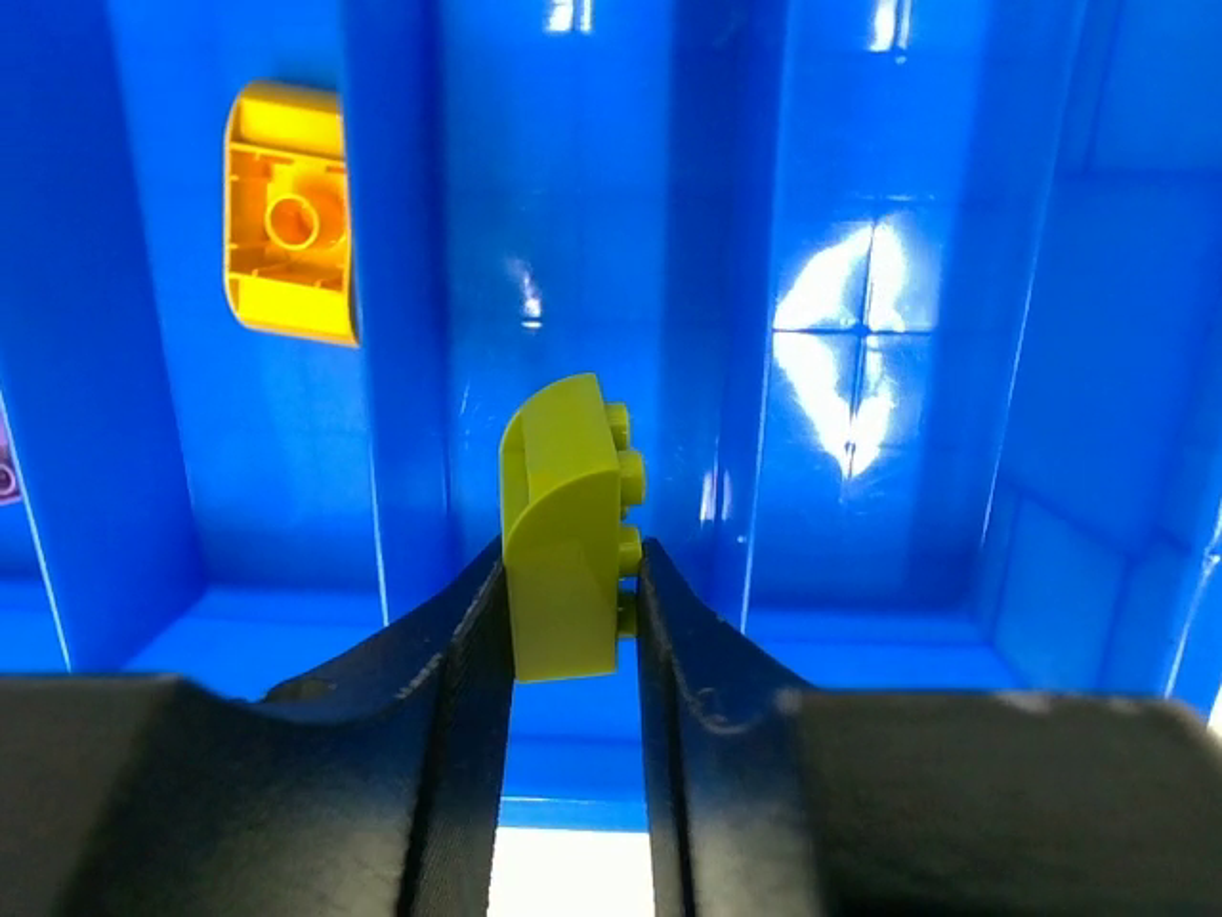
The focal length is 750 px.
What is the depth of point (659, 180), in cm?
19.5
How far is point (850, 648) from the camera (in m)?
0.214
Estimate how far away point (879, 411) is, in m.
0.213
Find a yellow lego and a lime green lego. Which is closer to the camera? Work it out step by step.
Yellow lego: pixel (287, 190), depth: about 18.0 cm
Lime green lego: pixel (569, 469), depth: about 12.3 cm
Depths: 12.3 < 18.0
Answer: lime green lego
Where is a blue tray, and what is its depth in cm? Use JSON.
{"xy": [881, 253], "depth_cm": 19.9}
